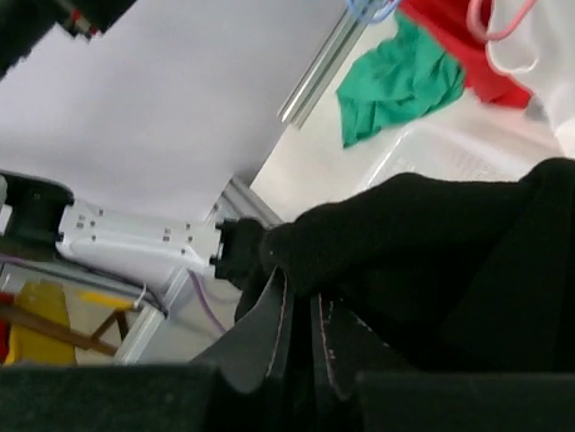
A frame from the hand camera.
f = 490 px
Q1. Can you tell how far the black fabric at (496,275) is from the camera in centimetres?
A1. roughly 12.9 cm

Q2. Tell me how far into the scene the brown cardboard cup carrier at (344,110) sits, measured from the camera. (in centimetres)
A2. brown cardboard cup carrier not visible

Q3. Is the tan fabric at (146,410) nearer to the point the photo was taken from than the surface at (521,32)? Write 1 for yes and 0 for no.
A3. not visible

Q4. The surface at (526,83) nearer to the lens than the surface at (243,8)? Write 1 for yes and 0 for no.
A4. 1

